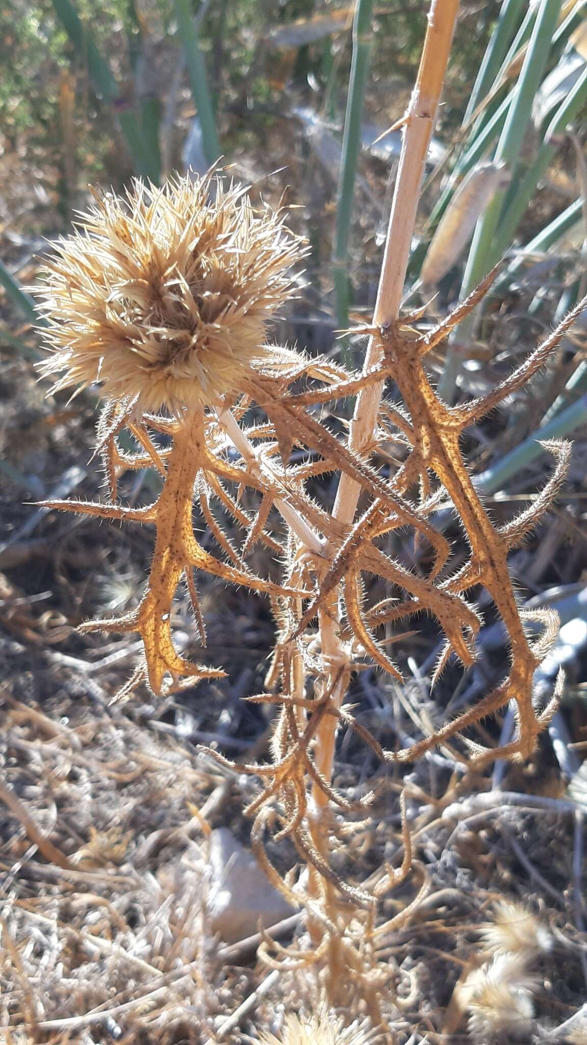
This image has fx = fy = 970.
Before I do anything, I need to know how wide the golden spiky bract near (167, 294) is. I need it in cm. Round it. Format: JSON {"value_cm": 5}
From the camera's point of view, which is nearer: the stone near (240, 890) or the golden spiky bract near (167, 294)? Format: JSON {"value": "golden spiky bract"}
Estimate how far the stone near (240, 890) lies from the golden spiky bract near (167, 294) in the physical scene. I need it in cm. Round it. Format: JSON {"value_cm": 19}
